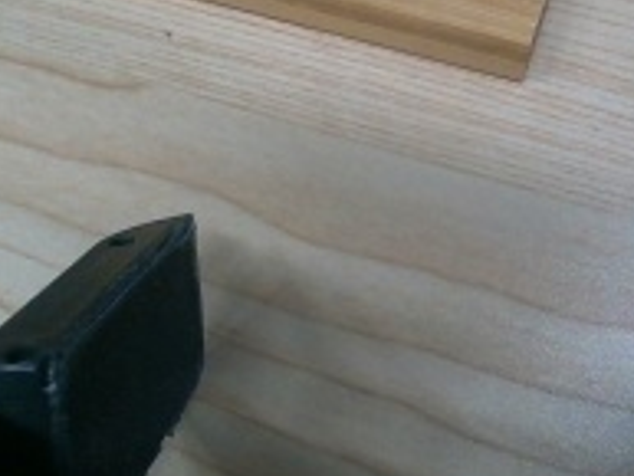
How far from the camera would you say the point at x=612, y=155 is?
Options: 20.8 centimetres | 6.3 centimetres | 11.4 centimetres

11.4 centimetres

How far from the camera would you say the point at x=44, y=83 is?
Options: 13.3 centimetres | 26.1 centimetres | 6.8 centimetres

13.3 centimetres

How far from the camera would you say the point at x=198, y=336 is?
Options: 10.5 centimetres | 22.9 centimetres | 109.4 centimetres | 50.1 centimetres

10.5 centimetres

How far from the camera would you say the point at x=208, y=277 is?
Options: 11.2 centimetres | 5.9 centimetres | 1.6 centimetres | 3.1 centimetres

11.2 centimetres

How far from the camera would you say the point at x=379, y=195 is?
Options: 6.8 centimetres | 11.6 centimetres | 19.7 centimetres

11.6 centimetres

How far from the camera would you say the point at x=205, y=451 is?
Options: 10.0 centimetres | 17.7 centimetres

10.0 centimetres

